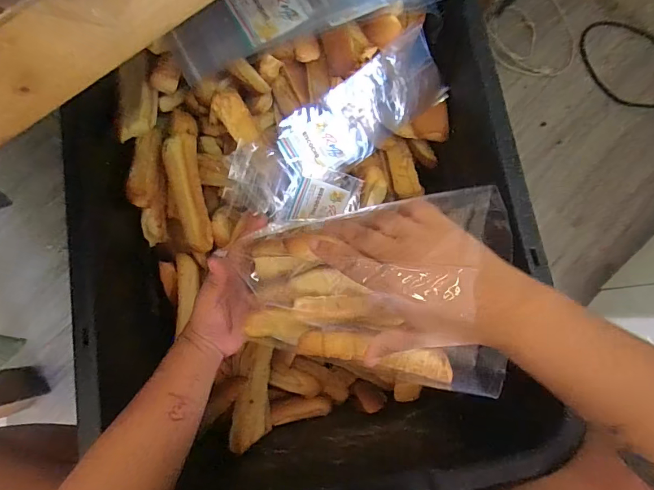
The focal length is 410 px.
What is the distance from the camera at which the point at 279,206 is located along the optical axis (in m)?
0.550

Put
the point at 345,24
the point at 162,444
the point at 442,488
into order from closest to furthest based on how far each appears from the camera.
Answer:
1. the point at 162,444
2. the point at 442,488
3. the point at 345,24

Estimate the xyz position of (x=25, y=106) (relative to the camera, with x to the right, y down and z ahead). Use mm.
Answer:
(-169, -78, 230)

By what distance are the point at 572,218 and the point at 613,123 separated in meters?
0.231

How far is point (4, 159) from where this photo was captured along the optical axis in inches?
28.58

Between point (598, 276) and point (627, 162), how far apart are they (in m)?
0.265

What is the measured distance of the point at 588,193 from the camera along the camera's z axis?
845 millimetres

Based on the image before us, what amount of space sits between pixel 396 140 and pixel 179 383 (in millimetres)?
440

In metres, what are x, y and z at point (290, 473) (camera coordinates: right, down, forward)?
(-0.037, 0.231, 0.414)

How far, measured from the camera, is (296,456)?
1.514ft

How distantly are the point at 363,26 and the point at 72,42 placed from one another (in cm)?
35.5

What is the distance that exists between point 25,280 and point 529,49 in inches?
44.71

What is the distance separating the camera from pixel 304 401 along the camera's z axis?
600mm

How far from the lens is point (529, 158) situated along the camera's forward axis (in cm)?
86.3

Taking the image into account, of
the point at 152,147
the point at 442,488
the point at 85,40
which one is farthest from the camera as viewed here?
the point at 152,147

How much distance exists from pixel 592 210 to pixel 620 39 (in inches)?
16.89

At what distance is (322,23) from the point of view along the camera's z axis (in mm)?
467

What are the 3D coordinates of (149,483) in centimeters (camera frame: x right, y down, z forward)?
(-13.7, 18.4, 31.6)

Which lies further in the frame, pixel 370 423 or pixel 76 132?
pixel 370 423

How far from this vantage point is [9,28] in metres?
0.191

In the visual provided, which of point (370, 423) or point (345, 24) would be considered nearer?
point (345, 24)

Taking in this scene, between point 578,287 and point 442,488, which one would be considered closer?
point 442,488

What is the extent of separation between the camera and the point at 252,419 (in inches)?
20.71
